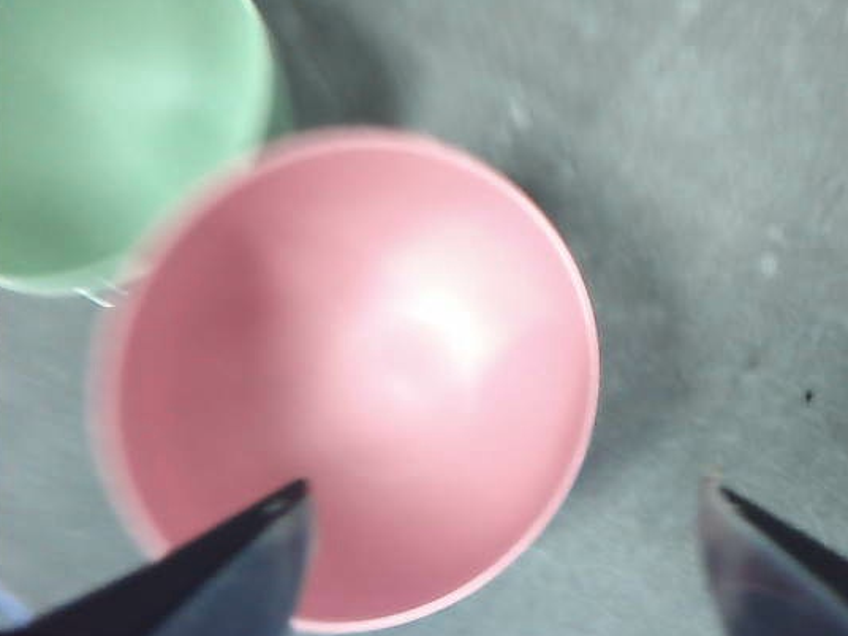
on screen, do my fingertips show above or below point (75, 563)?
Above
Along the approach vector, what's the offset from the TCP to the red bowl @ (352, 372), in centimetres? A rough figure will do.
Approx. 15cm
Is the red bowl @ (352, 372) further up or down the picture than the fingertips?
Up
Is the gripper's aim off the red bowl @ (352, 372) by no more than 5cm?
No
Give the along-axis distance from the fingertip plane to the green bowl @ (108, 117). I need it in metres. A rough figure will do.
Approx. 0.23m
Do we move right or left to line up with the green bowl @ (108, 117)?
Left
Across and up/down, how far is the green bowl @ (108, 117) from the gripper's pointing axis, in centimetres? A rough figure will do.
Left: 18cm, up: 6cm
